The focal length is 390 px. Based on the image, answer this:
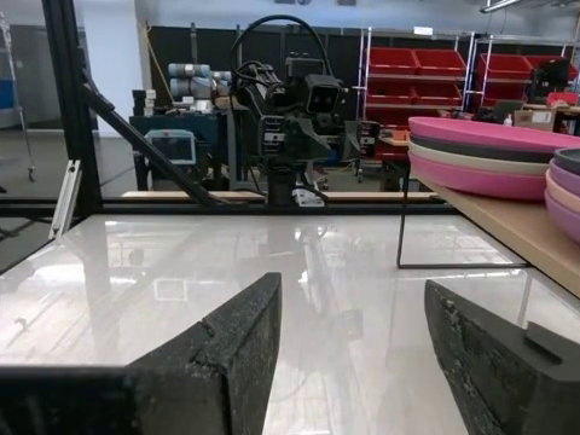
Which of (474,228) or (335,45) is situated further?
(335,45)

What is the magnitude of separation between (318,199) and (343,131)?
0.213 meters

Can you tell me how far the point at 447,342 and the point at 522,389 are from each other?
0.027 metres

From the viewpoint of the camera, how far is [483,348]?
0.072 m

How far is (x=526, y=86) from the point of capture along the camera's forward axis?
3.716 meters

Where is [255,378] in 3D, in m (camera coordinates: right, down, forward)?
(-0.007, 0.032, 0.078)

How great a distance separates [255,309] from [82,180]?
2.370 ft

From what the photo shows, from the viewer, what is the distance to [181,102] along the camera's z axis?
2724 mm

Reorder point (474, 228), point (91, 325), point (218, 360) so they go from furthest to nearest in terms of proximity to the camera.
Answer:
1. point (474, 228)
2. point (91, 325)
3. point (218, 360)

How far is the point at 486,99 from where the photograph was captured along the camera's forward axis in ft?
12.557

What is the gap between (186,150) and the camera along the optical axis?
8.581 ft

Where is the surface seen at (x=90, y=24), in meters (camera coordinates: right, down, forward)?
(-2.109, -2.041, 4.235)

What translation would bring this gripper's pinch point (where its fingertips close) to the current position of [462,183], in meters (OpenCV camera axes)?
(0.131, -0.049, 0.219)

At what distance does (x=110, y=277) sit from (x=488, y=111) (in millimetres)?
3646

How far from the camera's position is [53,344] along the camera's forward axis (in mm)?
373

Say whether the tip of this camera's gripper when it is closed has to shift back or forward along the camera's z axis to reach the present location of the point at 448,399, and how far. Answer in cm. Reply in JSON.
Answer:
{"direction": "forward", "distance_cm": 20.0}

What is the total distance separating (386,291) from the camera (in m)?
0.469

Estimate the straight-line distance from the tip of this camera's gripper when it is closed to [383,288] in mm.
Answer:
386

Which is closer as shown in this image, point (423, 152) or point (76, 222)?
point (423, 152)

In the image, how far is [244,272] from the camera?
516mm

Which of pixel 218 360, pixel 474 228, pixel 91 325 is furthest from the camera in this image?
pixel 474 228

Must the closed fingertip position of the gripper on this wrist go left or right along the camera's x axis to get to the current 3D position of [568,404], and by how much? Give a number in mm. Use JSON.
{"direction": "right", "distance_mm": 22}

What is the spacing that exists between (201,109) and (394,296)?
98.02 inches

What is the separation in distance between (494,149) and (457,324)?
0.851 feet

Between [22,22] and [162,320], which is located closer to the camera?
[162,320]

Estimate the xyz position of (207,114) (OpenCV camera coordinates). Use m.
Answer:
(-0.540, -0.681, 2.613)

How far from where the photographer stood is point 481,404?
2.91 inches
